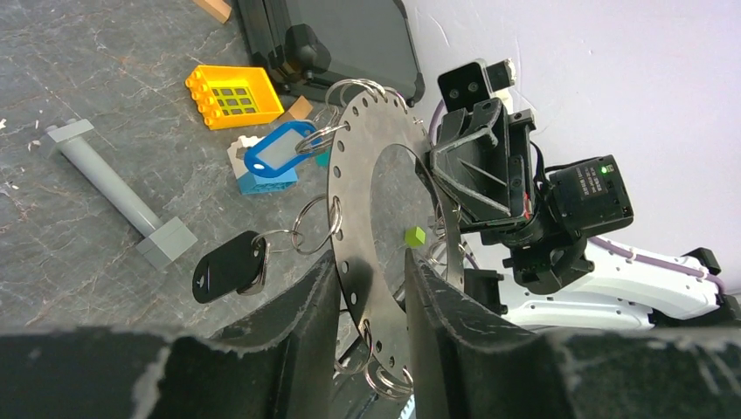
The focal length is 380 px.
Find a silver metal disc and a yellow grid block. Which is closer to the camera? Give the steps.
Silver metal disc: at (384, 127), depth ≈ 17.3 cm
Yellow grid block: at (232, 93), depth ≈ 45.0 cm
Comparison: 17.3 < 45.0
Answer: silver metal disc
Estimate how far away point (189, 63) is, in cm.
44.5
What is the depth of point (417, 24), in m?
0.742
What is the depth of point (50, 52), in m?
0.333
